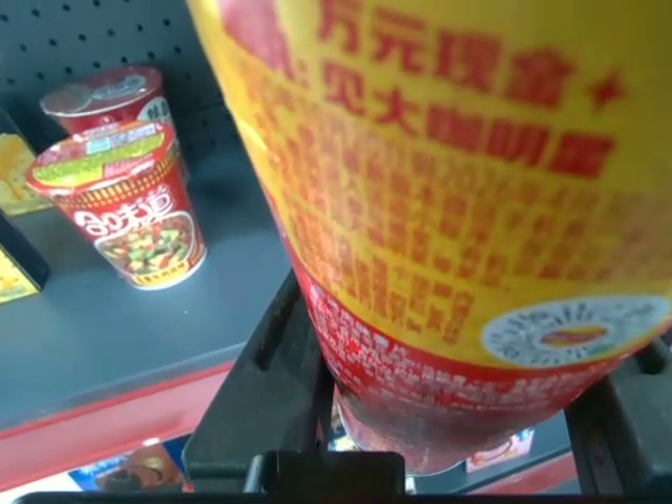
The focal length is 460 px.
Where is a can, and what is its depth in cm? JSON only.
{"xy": [109, 172], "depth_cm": 29.0}
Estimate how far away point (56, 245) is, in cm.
40.6
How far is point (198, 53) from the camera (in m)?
0.46
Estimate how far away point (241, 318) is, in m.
0.34
